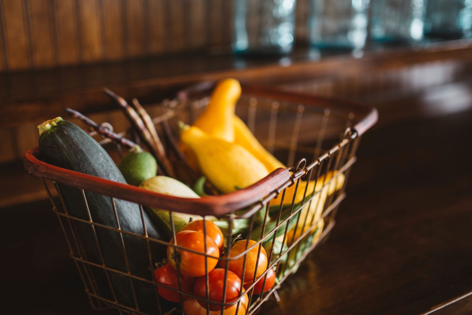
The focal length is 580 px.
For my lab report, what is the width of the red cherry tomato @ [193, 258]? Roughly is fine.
41mm
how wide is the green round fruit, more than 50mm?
No
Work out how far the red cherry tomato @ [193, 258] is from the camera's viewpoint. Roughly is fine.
460mm
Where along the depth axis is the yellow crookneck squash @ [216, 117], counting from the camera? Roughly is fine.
697mm
